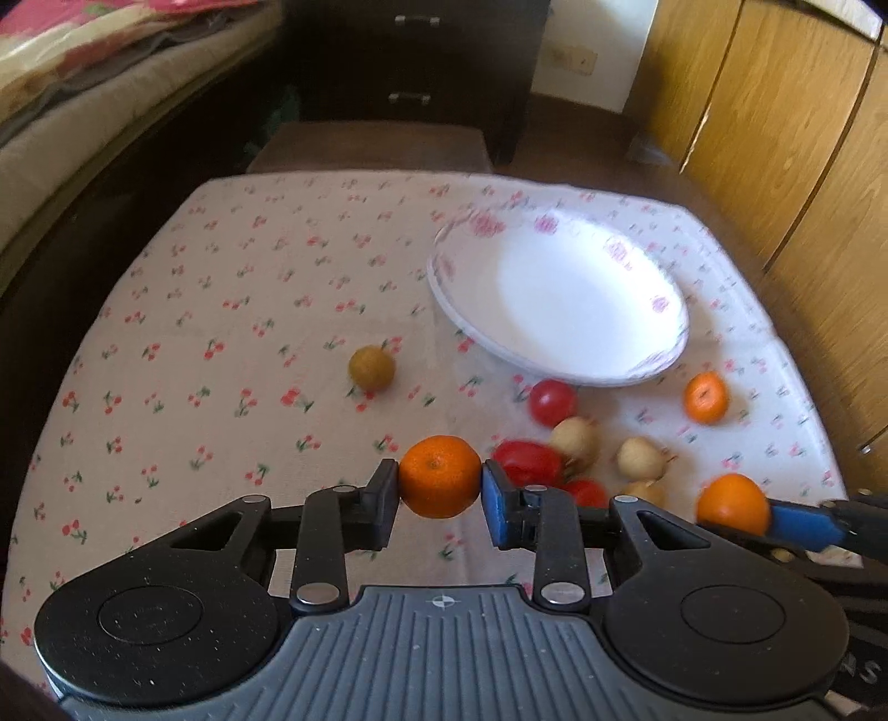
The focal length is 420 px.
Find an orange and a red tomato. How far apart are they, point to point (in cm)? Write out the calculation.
Orange: pixel (439, 474), depth ≈ 14.6 cm
Red tomato: pixel (553, 399), depth ≈ 21.9 cm
Difference in the image plane ≈ 6.5 cm
Depth difference = 21.9 - 14.6 = 7.3 cm
Total distance = sqrt(difference in the image plane^2 + depth difference^2) = sqrt(6.5^2 + 7.3^2) = 9.8 cm
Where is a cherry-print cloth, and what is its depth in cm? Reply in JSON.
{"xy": [205, 389], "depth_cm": 21.8}
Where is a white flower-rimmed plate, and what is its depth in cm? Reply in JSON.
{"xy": [553, 291], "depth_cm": 30.0}
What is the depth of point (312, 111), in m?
0.805
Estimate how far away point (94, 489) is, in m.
0.165
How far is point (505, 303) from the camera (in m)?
0.286
